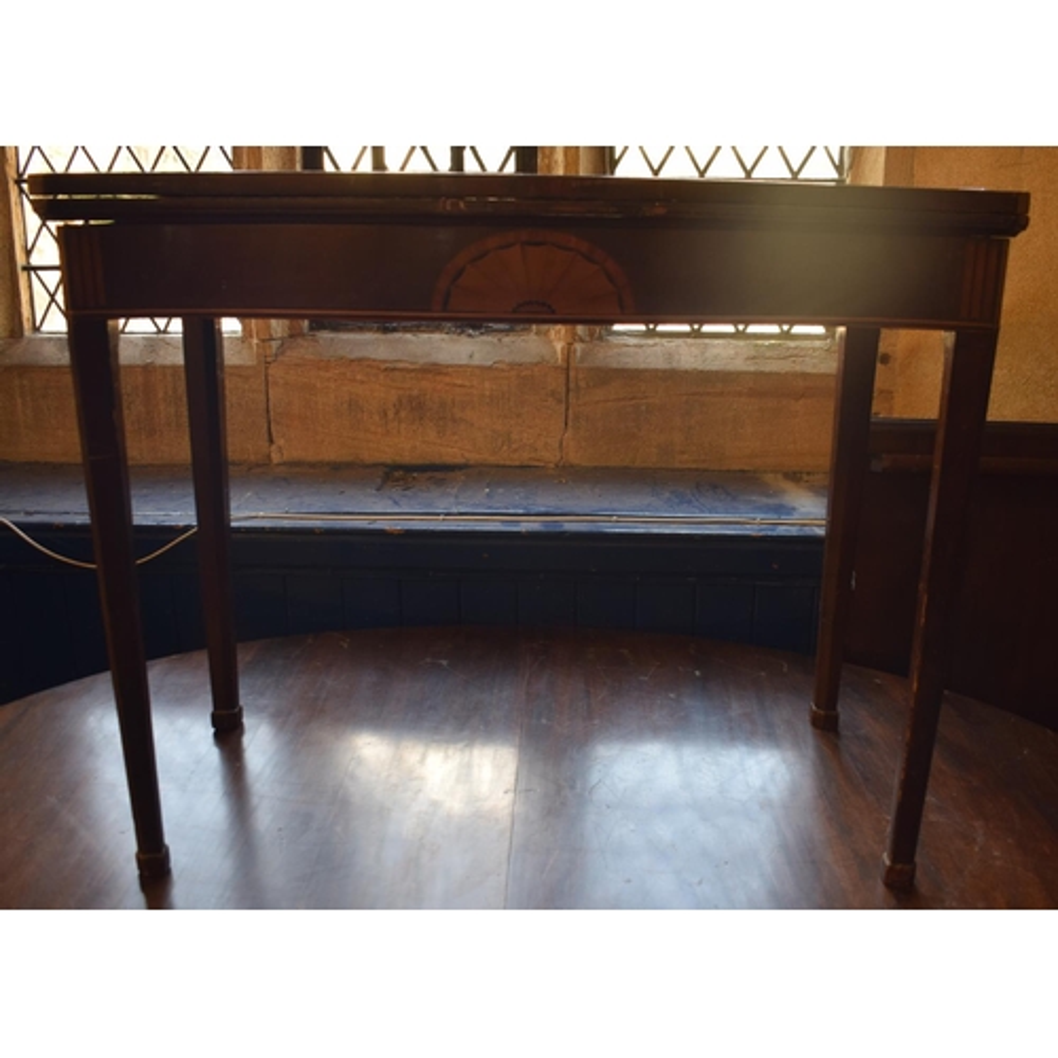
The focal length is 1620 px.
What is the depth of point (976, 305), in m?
1.465
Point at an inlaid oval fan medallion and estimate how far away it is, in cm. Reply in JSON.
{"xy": [534, 278], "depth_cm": 146.9}
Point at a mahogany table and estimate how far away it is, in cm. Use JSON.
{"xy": [530, 284], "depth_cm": 147.1}
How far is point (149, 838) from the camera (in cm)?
165.0
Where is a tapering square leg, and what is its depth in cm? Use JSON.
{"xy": [119, 574], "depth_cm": 158.3}
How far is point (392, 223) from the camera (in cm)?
146.1
